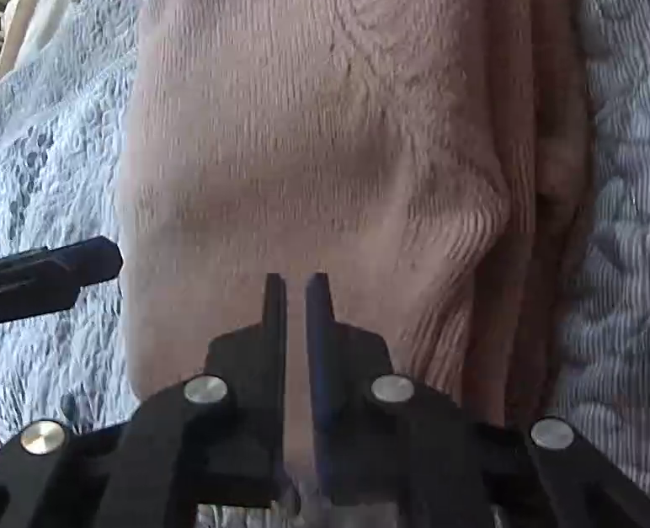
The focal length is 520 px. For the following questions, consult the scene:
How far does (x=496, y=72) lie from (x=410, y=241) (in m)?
0.054

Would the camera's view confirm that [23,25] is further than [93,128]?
Yes

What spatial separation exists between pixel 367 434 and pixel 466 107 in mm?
91

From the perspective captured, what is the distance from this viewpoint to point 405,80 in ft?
0.454

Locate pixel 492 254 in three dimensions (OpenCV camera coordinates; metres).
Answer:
(0.045, -0.001, 0.135)

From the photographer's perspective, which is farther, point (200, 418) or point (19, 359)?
point (19, 359)

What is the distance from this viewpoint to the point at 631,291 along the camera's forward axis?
12.1 cm

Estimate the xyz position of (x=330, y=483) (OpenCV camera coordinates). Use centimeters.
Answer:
(0.1, 3.3, 7.3)

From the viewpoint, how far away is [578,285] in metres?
0.133

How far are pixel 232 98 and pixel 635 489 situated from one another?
0.168m

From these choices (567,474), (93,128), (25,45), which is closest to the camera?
(567,474)

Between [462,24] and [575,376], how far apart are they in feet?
0.341

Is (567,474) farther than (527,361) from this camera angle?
No

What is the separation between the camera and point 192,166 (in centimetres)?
18.3

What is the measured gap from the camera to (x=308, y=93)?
0.509 ft

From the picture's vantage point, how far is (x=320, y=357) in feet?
0.314

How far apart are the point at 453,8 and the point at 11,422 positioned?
661mm

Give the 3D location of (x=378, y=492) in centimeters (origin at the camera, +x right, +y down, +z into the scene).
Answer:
(0.8, 3.5, 7.2)

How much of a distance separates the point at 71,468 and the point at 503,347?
11.2cm

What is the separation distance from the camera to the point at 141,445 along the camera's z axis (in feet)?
0.231

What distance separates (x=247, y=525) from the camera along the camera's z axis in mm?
231

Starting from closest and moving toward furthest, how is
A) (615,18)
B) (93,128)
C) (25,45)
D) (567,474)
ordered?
(567,474)
(615,18)
(93,128)
(25,45)

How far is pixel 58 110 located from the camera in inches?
23.11
